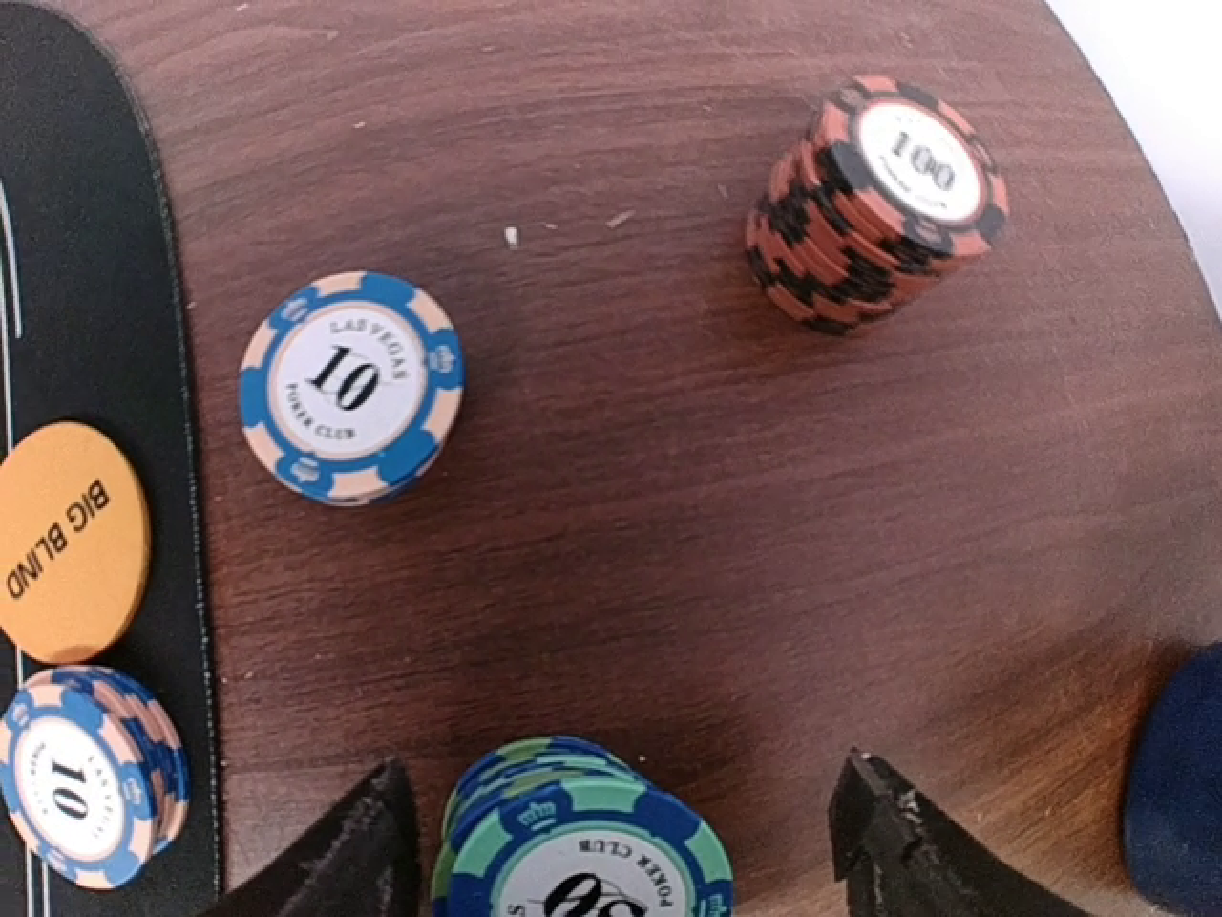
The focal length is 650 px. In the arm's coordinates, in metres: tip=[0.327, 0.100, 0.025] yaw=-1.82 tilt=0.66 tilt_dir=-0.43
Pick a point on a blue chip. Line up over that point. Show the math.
Blue chip: pixel (354, 373)
Where the gripper would land: (630, 800)
Offset right in the picture ≈ -0.045 m
Offset up in the picture ≈ 0.069 m
Picture right, in the arm's axes = (cos(yaw), sin(yaw)) = (cos(-1.82), sin(-1.82)) = (-0.247, -0.969)
Picture up, in the arm's axes = (-sin(yaw), cos(yaw)) = (0.969, -0.247)
Move = offset right × picture right + offset up × picture up = -0.045 × (-0.247, -0.969) + 0.069 × (0.969, -0.247) = (0.078, 0.027) m
Target = tip + move = (0.327, 0.100) + (0.078, 0.027) = (0.405, 0.127) m
Length of the move = √(0.078² + 0.027²) = 0.083 m
Lined up before the move (within 0.02 m)? 0.083 ≥ 0.02, so no
